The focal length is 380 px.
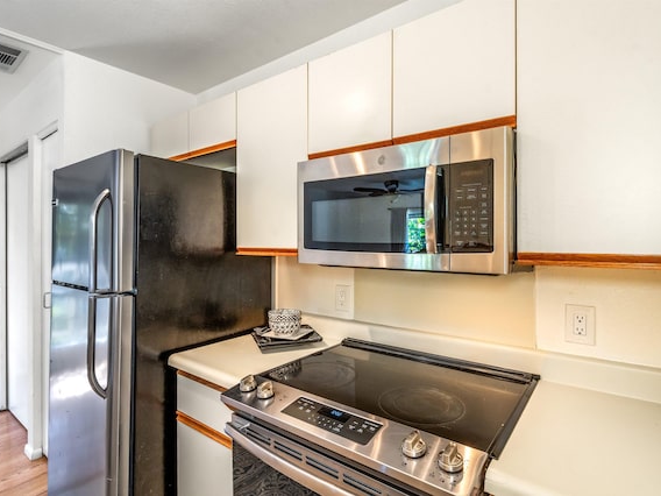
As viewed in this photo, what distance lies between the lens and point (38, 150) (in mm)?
2270

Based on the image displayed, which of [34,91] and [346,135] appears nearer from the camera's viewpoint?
[346,135]

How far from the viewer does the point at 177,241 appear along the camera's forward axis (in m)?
1.52

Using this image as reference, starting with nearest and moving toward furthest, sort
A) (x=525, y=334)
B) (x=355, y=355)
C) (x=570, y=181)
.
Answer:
1. (x=570, y=181)
2. (x=525, y=334)
3. (x=355, y=355)

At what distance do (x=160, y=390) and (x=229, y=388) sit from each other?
0.40m

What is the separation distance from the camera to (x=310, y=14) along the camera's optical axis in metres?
1.67

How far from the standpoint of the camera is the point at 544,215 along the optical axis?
0.99 m

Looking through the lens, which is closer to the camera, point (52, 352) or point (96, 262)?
point (96, 262)

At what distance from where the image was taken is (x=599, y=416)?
974 millimetres

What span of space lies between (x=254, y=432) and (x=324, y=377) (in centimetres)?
29

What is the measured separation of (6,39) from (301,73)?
1.50 m

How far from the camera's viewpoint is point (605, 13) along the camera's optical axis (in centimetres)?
90

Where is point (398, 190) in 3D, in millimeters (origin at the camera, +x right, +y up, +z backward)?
(211, 178, -1159)

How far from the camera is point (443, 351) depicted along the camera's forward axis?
4.62 ft

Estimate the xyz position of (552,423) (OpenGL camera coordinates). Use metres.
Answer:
(0.56, -0.44, -0.94)

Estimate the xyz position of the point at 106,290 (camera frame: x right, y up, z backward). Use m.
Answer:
(-0.81, -0.15, -1.38)

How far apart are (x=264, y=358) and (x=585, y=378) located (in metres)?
1.09

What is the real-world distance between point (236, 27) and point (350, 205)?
1.13m

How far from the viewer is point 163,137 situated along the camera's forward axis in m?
2.12

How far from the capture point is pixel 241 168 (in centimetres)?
171

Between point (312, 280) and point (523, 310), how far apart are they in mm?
956

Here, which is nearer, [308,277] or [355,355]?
[355,355]

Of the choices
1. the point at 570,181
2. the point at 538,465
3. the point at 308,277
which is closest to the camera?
the point at 538,465
